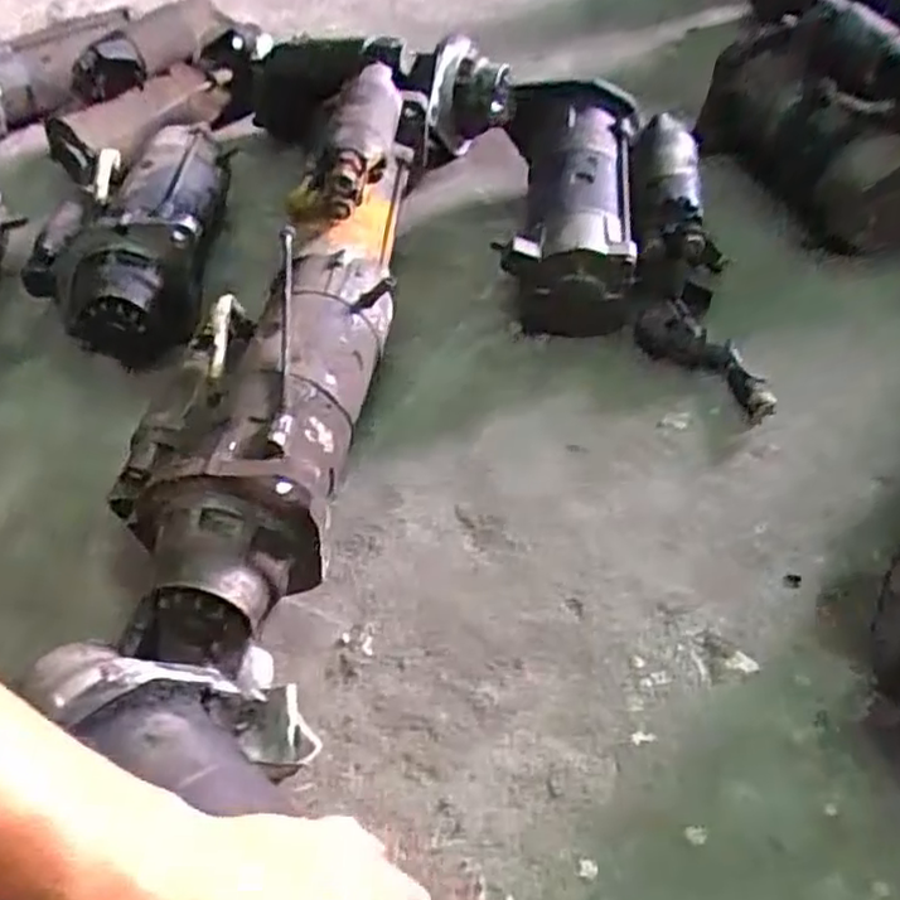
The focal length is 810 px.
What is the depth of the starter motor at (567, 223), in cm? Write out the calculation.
Edges: (572, 79), (569, 337)
Real size ≈ 22.2 cm
Size in the image = √((572 − 569)² + (337 − 79)²) = 258 px
Depth = focal length × real size / size in the image = 810 × 22.2 / 258 = 69.7 cm
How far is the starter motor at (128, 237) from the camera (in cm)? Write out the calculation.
Edges: (30, 294), (218, 144)
Real size ≈ 22.4 cm
Size in the image = √((218 − 30)² + (294 − 144)²) = 241 px
Depth = focal length × real size / size in the image = 810 × 22.4 / 241 = 75.3 cm
